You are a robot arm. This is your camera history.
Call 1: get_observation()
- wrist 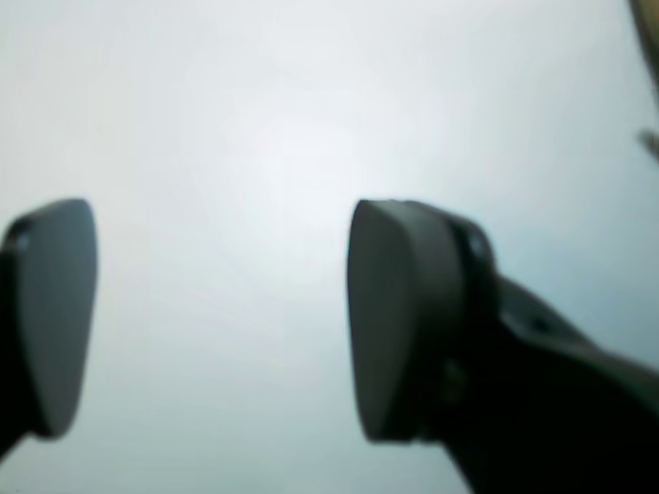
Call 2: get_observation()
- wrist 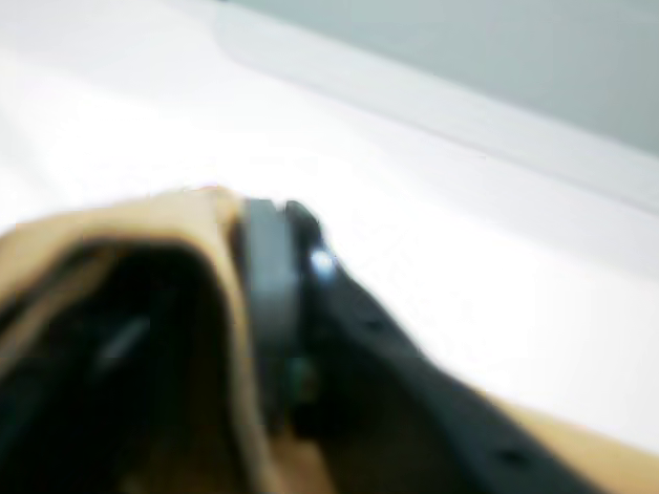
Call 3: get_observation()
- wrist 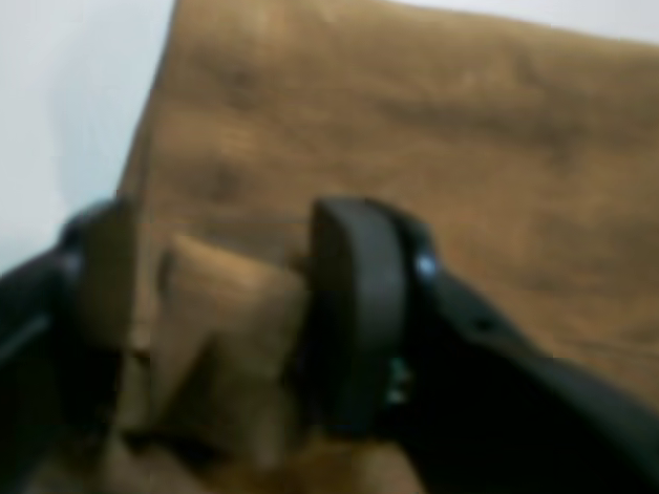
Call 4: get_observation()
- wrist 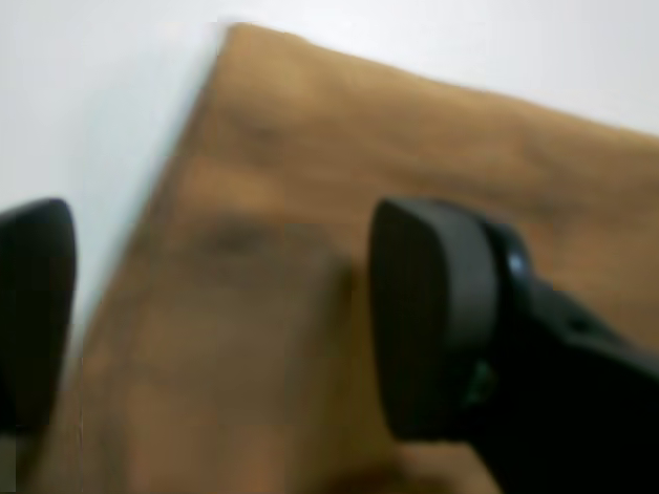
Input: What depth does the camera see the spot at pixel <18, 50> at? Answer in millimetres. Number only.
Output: 138
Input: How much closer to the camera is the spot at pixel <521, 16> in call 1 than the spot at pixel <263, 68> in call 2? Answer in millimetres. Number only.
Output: 146
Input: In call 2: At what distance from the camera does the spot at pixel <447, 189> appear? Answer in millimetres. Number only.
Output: 438
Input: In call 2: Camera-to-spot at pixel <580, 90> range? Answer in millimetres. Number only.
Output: 498
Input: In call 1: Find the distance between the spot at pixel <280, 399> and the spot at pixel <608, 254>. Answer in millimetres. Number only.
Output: 135
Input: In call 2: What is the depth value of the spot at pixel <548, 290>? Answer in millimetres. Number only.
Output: 417
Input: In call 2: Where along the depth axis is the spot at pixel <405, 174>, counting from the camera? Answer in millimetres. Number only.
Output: 431
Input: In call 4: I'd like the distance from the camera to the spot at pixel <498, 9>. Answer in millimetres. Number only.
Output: 161
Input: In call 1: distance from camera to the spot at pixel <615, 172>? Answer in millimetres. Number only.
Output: 254
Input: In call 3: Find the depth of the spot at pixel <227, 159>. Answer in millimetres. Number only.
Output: 124
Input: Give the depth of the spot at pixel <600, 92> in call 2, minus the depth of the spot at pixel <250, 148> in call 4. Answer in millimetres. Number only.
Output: 355
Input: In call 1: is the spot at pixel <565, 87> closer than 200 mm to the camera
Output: no
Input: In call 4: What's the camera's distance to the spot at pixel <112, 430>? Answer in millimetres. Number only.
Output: 120
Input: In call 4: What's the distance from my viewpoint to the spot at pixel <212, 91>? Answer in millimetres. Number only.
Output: 141
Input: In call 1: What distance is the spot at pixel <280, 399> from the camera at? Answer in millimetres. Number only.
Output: 202
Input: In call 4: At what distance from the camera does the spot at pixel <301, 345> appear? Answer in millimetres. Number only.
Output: 133
